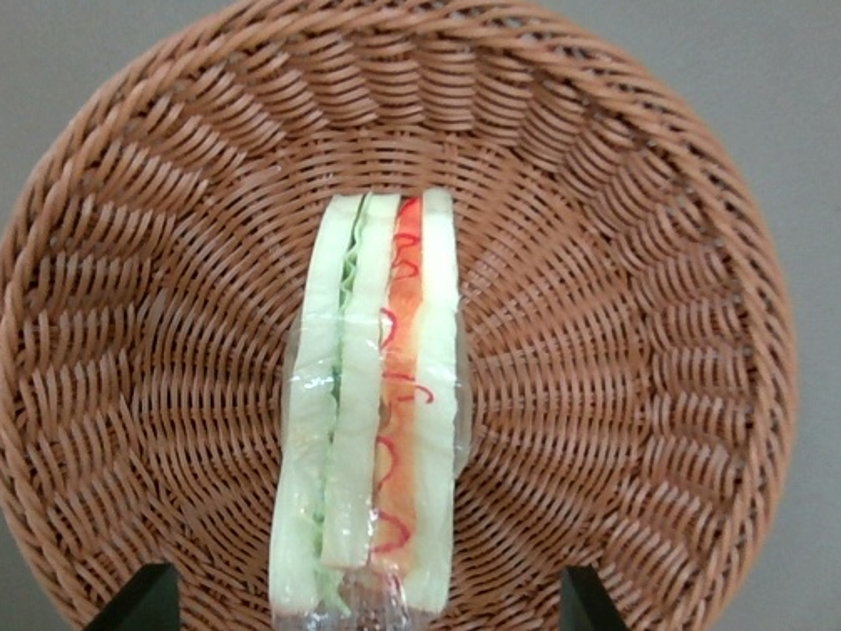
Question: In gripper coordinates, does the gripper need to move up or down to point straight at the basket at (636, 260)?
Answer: up

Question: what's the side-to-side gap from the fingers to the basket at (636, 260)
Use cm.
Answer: right by 9.7 cm

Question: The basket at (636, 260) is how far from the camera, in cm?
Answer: approx. 25.7 cm

